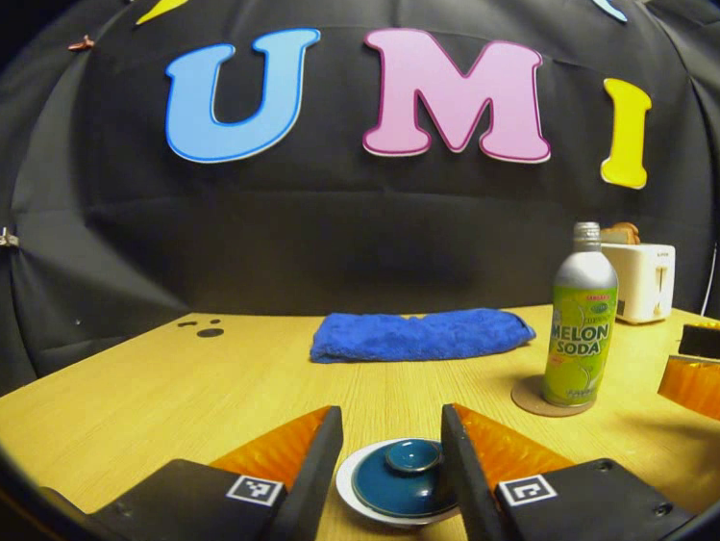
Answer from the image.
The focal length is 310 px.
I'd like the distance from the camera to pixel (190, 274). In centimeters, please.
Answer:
59.0
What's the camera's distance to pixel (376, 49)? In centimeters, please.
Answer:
45.5
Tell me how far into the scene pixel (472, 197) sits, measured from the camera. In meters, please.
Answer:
0.514
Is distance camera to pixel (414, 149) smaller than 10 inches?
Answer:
no
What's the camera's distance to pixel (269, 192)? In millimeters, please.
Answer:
532
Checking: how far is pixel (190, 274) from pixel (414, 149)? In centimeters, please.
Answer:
52.9
